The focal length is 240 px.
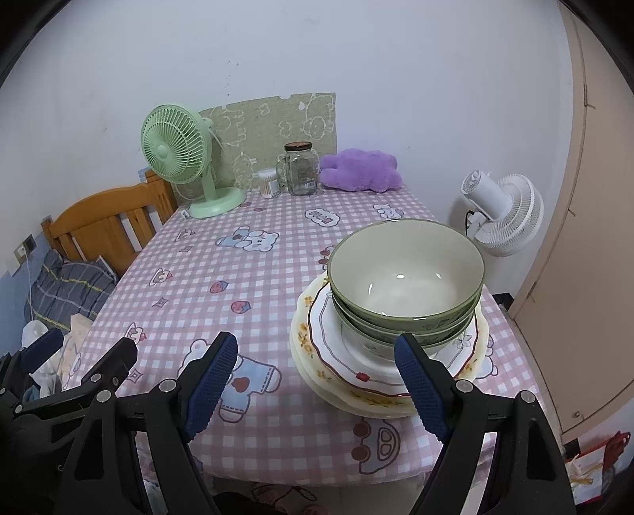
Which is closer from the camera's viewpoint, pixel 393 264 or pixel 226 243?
pixel 393 264

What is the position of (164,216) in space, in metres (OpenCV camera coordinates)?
(-0.530, -0.193, 0.727)

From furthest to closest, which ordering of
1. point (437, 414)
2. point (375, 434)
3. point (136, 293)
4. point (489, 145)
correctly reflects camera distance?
point (489, 145)
point (136, 293)
point (375, 434)
point (437, 414)

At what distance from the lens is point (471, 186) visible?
0.57m

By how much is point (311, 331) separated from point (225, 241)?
33.8cm

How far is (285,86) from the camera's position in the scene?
53.4cm

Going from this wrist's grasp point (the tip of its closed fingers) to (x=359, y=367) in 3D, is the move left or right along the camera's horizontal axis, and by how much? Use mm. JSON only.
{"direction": "right", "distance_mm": 38}

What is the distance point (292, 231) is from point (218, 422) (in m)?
0.38

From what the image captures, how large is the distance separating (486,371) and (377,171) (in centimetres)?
54.8

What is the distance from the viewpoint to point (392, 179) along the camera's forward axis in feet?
2.02

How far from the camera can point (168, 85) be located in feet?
1.56

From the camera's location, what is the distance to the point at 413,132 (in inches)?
24.46

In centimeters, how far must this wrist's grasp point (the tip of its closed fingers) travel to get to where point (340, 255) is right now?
9.7

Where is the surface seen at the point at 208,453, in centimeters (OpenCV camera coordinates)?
(-11.0, 18.8, 18.2)

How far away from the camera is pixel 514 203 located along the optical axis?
52.7 cm

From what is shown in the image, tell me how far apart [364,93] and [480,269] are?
25.38 inches

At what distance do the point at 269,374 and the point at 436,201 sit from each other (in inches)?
31.22

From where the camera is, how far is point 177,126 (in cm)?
39.5

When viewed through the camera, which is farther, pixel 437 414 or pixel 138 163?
pixel 138 163

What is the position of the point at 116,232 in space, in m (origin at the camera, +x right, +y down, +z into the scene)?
(-0.826, -0.164, 0.758)

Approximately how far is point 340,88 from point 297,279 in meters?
0.56

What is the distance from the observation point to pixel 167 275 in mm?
414

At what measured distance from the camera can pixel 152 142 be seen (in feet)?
1.36

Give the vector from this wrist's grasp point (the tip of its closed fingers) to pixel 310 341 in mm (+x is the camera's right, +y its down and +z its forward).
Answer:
(-6, 32, 102)

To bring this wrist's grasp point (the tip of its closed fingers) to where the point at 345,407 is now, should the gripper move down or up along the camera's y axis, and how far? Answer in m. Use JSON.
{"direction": "down", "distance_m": 0.079}

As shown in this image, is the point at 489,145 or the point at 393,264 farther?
the point at 489,145

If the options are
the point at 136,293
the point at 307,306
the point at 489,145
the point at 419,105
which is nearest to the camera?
the point at 307,306
